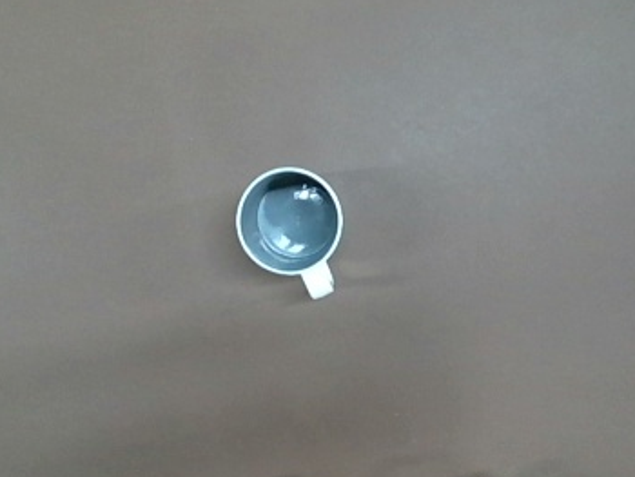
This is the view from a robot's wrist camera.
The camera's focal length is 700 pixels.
- the surface at (245, 19) camera depth: 24.8 inches
- the surface at (374, 360) observed depth: 25.2 inches
- distance camera to the surface at (380, 419): 25.3 inches
- the surface at (144, 289) depth: 25.5 inches
- the surface at (39, 438) z distance from camera: 26.0 inches
